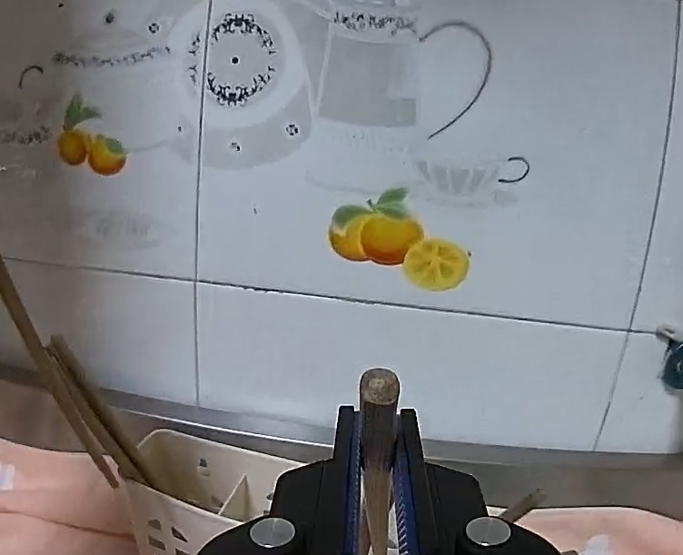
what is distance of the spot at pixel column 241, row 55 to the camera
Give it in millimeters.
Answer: approx. 361mm
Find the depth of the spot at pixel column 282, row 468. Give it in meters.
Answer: approx. 0.344m
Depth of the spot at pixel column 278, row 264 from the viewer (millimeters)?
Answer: approx. 401mm
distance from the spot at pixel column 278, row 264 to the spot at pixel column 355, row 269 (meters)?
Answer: approx. 0.056m
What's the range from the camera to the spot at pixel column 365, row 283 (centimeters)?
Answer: approx. 39.7cm
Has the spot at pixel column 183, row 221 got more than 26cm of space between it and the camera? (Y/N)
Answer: Y
